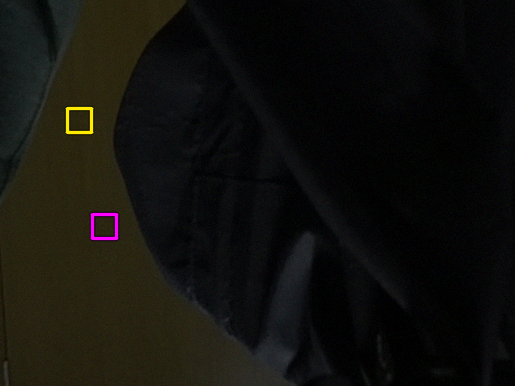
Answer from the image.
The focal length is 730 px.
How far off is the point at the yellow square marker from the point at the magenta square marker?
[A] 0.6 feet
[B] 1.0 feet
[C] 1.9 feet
[B]
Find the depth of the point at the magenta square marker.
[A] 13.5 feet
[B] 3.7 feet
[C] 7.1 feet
[C]
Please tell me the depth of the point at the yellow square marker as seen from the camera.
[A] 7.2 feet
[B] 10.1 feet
[A]
